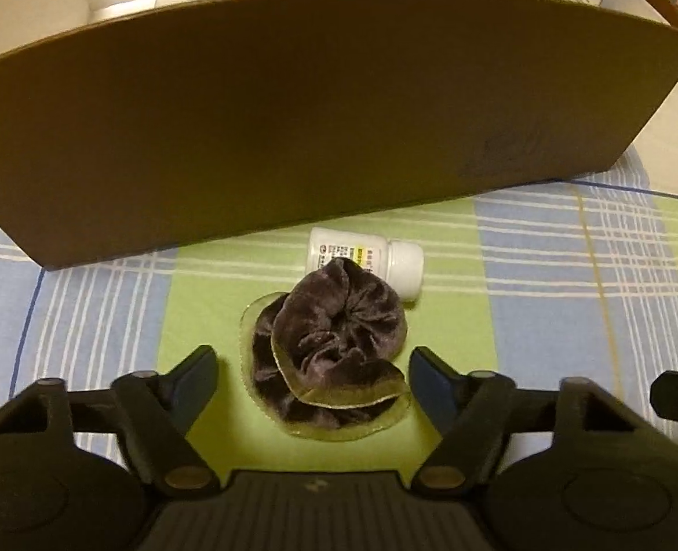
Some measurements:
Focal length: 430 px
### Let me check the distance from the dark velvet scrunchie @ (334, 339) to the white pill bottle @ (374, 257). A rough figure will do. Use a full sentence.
The dark velvet scrunchie @ (334, 339) and the white pill bottle @ (374, 257) are 4 centimetres apart.

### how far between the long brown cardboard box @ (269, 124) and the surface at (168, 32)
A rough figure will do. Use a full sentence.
Taking depth into account, the long brown cardboard box @ (269, 124) and the surface at (168, 32) are 5 centimetres apart.

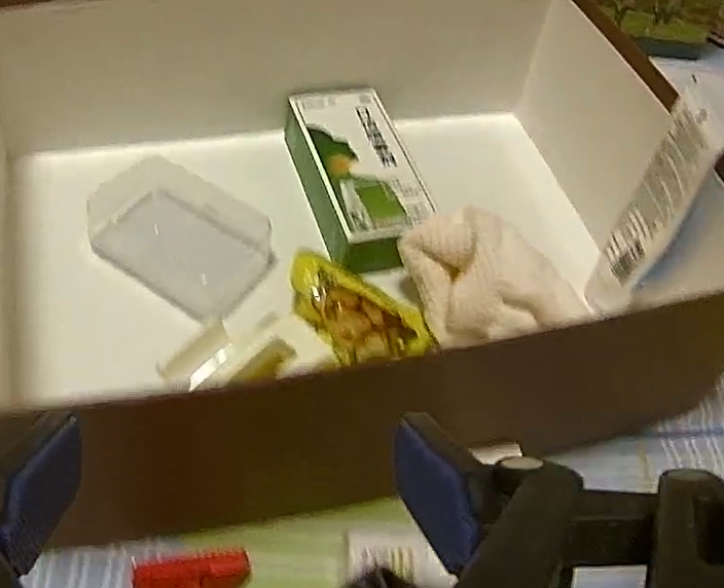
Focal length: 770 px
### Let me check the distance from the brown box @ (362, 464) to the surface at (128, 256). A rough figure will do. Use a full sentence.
The brown box @ (362, 464) and the surface at (128, 256) are 18 centimetres apart.

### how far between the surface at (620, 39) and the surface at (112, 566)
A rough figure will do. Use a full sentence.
Taking depth into account, the surface at (620, 39) and the surface at (112, 566) are 37 centimetres apart.

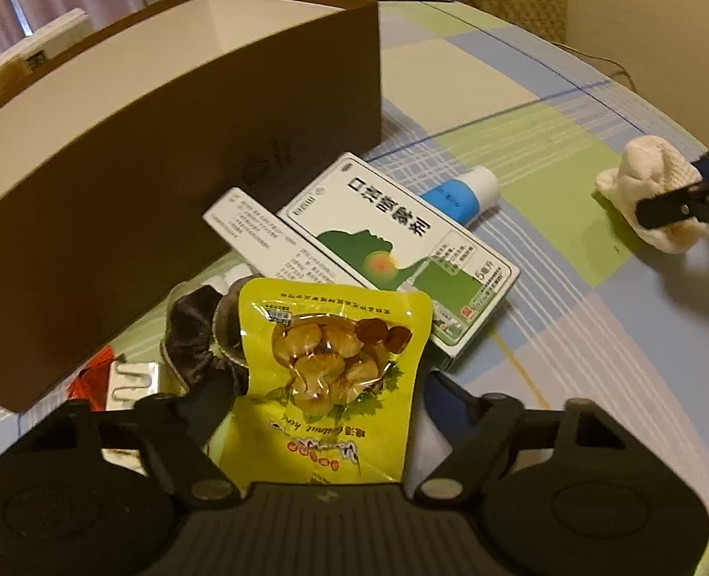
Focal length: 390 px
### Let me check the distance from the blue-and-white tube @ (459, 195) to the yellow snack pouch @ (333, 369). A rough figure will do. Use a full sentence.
The blue-and-white tube @ (459, 195) and the yellow snack pouch @ (333, 369) are 14 centimetres apart.

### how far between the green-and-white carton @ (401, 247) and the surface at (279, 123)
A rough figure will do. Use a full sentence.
Taking depth into account, the green-and-white carton @ (401, 247) and the surface at (279, 123) are 10 centimetres apart.

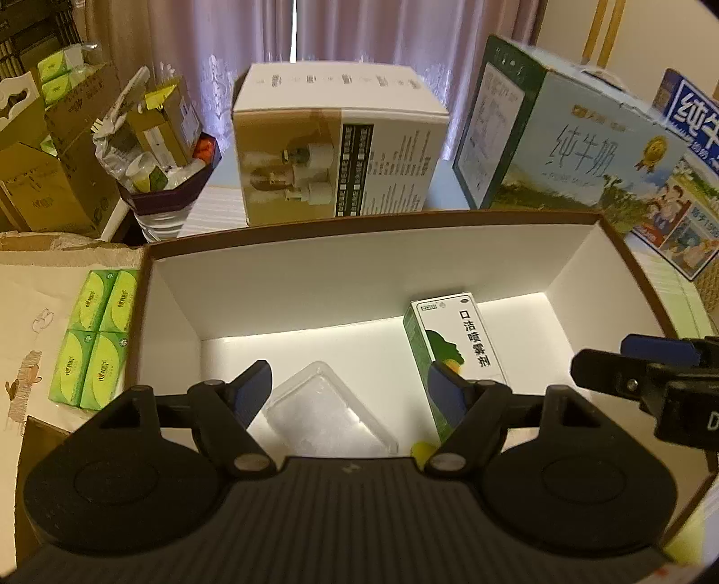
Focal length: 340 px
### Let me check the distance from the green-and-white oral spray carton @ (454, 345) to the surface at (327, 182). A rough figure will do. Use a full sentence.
The green-and-white oral spray carton @ (454, 345) and the surface at (327, 182) are 18 centimetres apart.

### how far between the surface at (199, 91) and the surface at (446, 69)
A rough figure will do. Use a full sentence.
Taking depth into account, the surface at (199, 91) and the surface at (446, 69) are 96 centimetres apart.

